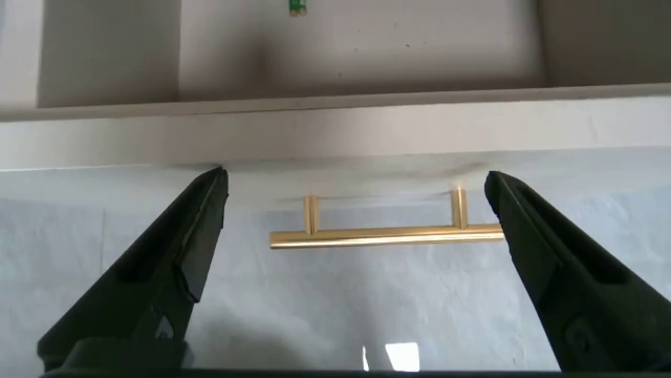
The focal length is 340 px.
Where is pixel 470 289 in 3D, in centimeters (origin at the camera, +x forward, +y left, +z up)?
(29.5, -11.9, -8.9)

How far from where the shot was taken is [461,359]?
0.920ft

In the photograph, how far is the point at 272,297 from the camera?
0.30m

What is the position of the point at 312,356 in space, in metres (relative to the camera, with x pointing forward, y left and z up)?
(0.283, 0.017, -0.141)

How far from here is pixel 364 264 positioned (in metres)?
0.30

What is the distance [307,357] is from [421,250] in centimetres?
13.3

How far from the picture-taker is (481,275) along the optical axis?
11.73 inches

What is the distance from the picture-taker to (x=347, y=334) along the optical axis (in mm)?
288

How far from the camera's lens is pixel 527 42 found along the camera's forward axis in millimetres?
298

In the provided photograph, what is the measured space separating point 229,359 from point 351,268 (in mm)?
127

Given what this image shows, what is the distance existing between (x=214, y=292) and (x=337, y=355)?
0.382ft

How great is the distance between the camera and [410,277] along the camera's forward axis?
298 millimetres

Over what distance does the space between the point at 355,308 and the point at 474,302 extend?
0.10m

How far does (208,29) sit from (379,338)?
1.032 ft

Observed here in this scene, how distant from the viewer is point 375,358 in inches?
11.09

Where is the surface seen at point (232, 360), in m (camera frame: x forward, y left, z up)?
(0.284, 0.084, -0.145)

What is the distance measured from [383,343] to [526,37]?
293 millimetres

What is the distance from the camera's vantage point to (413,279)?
29.8 centimetres
